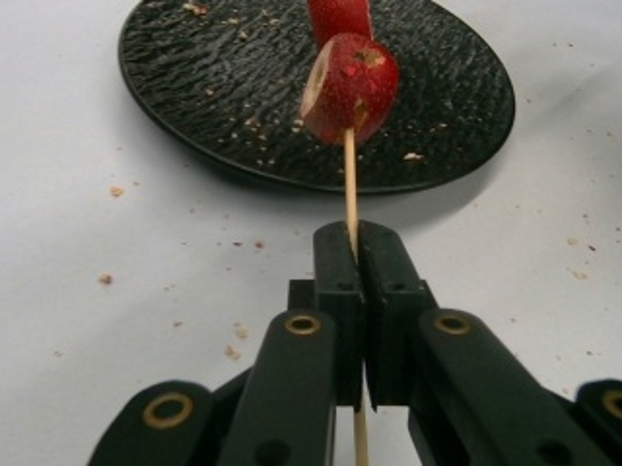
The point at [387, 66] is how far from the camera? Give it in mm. about 98 millimeters
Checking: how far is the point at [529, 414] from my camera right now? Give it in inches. about 2.0 inches
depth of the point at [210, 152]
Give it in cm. about 16.7 centimeters
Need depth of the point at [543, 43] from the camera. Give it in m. about 0.319 meters
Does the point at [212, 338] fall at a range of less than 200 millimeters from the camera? yes
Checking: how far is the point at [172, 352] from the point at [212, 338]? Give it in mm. about 14 millimeters
